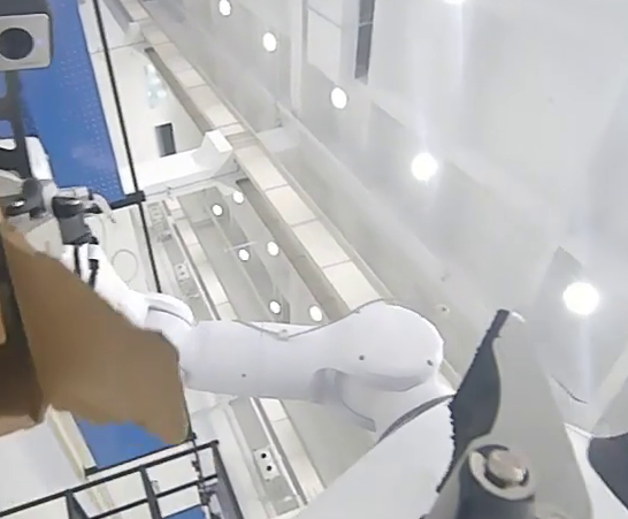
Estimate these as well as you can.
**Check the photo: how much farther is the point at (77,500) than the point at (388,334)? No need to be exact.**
1.9 m.

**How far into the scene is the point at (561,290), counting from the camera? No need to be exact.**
4.8 m.

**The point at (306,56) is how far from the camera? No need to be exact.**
6.2 m.

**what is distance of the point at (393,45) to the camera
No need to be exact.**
5.3 m.

